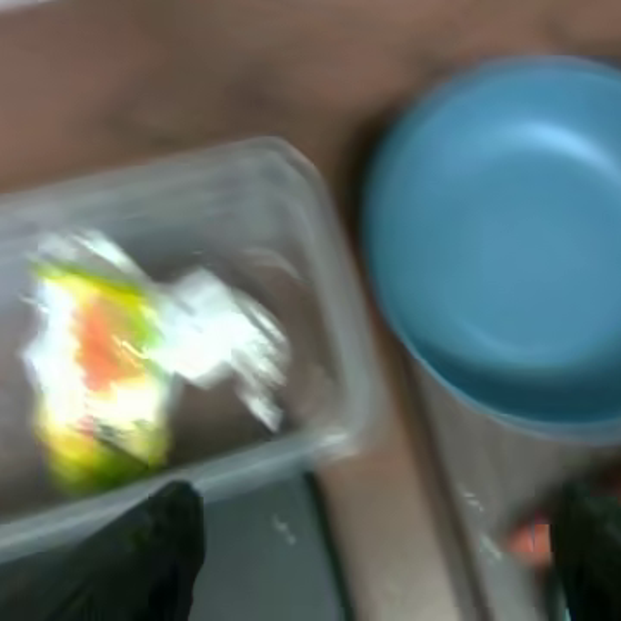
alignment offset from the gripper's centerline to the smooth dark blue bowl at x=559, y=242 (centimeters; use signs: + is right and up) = (+11.3, -4.0)
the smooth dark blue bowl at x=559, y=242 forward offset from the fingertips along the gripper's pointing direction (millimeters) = 253
